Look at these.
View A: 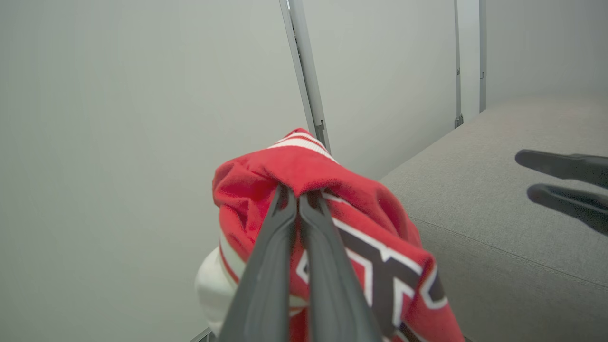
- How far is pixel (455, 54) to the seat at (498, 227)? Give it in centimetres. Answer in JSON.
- {"value_cm": 125.6}
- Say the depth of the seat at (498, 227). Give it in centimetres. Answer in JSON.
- {"value_cm": 38.5}
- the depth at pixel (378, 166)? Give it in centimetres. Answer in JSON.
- {"value_cm": 104.6}
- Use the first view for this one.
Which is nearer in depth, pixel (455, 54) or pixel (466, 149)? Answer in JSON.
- {"value": "pixel (466, 149)"}
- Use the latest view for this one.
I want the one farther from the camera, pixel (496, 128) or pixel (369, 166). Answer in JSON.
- {"value": "pixel (369, 166)"}
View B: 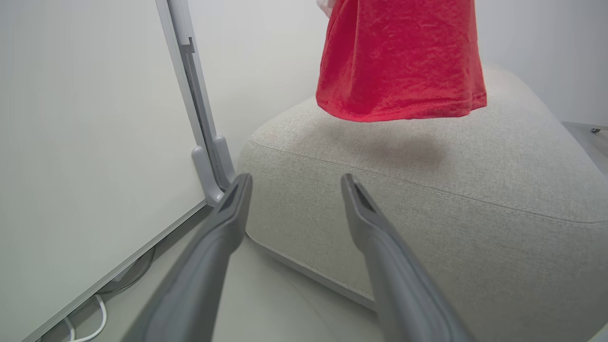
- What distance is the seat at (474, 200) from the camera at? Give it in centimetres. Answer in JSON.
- {"value_cm": 25.6}
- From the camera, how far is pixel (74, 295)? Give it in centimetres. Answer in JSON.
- {"value_cm": 43.7}
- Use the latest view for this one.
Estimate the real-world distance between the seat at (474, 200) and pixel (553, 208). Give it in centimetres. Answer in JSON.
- {"value_cm": 7.3}
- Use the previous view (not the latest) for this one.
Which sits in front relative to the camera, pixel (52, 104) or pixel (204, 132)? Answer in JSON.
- {"value": "pixel (52, 104)"}
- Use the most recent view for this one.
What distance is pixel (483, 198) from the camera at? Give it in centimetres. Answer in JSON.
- {"value_cm": 25.4}
